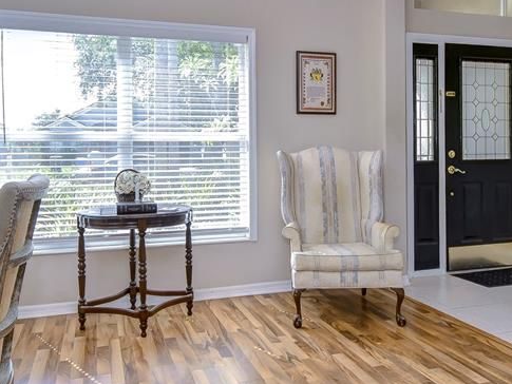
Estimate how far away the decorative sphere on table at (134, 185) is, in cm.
324.6
